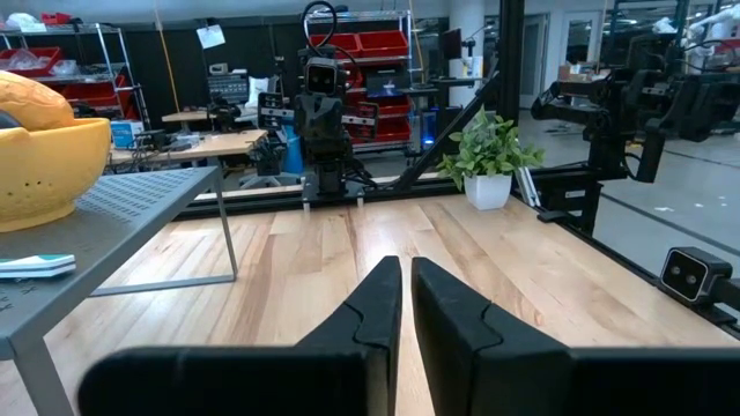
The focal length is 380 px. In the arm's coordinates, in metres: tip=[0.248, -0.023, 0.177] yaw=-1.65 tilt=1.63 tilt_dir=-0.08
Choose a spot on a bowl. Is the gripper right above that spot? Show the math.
Bowl: pixel (52, 160)
Where the gripper would land: below the picture
Error right in the picture ≈ -0.234 m
Error up in the picture ≈ 0.158 m
Picture right, in the arm's axes = (cos(yaw), sin(yaw)) = (cos(-1.65), sin(-1.65)) = (-0.079, -0.997)
Picture up, in the arm's axes = (-sin(yaw), cos(yaw)) = (0.997, -0.079)
Move = error right × picture right + error up × picture up = -0.234 × (-0.079, -0.997) + 0.158 × (0.997, -0.079) = (0.176, 0.221) m
Goal = tip + move = (0.248, -0.023) + (0.176, 0.221) = (0.424, 0.198) m
Length of the move = √(0.176² + 0.221²) = 0.283 m
Lined up (within 0.02 m)? 0.283 ≥ 0.02, so no
